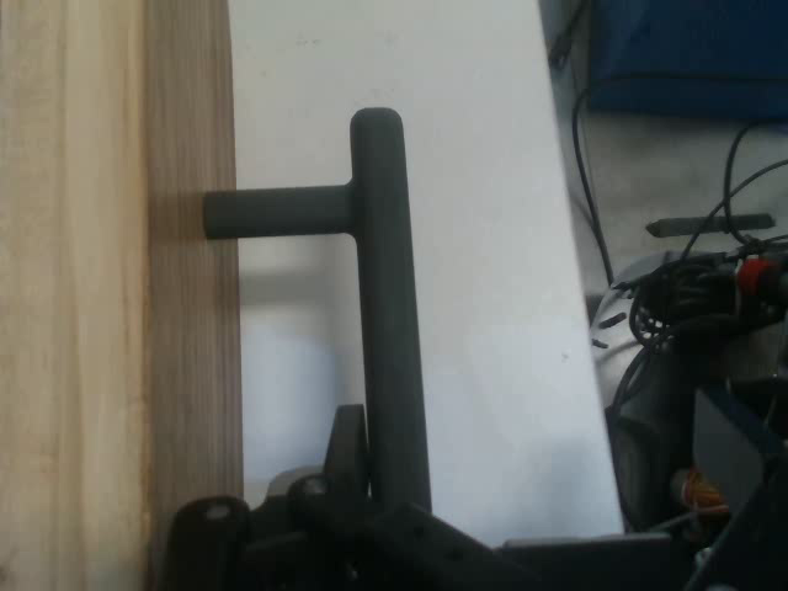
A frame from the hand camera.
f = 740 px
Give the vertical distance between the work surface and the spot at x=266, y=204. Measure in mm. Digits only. 79
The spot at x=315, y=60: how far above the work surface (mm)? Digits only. 0
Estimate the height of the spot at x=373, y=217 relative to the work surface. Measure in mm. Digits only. 83
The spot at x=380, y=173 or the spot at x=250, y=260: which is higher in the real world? spot at x=380, y=173
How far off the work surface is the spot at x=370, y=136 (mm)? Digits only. 84
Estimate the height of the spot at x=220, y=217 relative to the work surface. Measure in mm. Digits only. 80
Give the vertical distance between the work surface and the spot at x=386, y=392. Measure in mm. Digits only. 83
